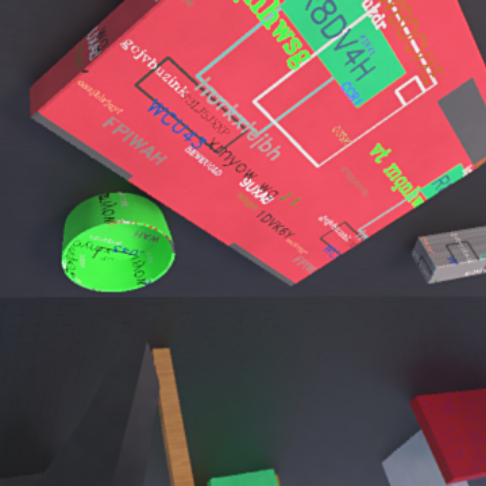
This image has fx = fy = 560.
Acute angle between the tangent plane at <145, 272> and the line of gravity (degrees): 5 deg
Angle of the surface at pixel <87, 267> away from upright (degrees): 6 deg
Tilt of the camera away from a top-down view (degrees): 51 deg
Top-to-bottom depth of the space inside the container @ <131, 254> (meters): 0.020 m
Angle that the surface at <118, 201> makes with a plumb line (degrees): 7 deg
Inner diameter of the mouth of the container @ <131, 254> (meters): 0.054 m
